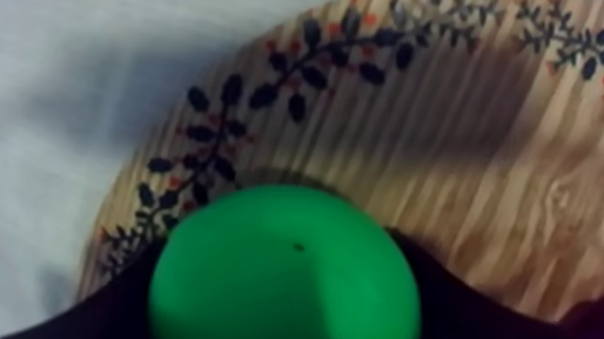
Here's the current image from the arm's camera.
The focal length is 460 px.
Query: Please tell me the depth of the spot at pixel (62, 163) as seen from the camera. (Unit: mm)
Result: 163 millimeters
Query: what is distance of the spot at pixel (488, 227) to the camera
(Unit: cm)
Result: 14.5 centimeters
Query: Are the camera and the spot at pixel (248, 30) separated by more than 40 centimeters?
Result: No
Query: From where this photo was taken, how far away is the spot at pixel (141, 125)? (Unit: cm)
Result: 15.5 centimeters
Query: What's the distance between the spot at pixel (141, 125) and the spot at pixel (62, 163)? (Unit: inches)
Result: 1.6 inches
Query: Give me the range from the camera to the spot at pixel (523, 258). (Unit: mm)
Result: 145 millimeters
